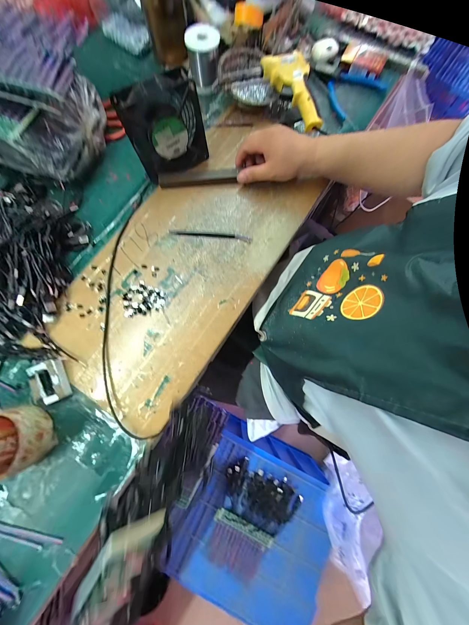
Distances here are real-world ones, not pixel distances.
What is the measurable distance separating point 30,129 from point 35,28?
0.590 ft

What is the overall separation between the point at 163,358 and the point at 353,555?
0.74 metres

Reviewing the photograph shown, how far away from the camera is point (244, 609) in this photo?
1.986 ft

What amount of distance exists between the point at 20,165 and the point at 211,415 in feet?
2.40

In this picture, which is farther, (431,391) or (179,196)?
(179,196)

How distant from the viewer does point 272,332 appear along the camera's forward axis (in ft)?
1.09

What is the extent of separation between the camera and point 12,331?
340 mm

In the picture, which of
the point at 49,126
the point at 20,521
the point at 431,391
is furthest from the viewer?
the point at 49,126

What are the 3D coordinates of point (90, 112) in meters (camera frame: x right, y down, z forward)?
(-0.248, -0.345, 0.375)

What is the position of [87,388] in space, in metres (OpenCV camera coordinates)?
(-0.220, 0.114, 0.326)

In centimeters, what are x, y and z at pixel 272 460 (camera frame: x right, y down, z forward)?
(12.5, 48.1, 70.7)

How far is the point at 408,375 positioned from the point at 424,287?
0.264ft

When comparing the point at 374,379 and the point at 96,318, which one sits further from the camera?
the point at 96,318

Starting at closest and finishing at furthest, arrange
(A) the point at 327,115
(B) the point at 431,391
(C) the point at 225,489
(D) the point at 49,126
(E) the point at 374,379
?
(B) the point at 431,391 < (E) the point at 374,379 < (D) the point at 49,126 < (A) the point at 327,115 < (C) the point at 225,489

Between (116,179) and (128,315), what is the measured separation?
0.898 ft

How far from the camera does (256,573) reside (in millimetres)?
629

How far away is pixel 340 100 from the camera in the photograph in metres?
0.46

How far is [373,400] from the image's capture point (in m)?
0.19

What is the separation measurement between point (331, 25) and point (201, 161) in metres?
0.49

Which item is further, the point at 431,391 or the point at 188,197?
the point at 188,197

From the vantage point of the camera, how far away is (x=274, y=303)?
0.37 m

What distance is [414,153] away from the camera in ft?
1.18

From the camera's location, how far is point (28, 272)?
1.066ft
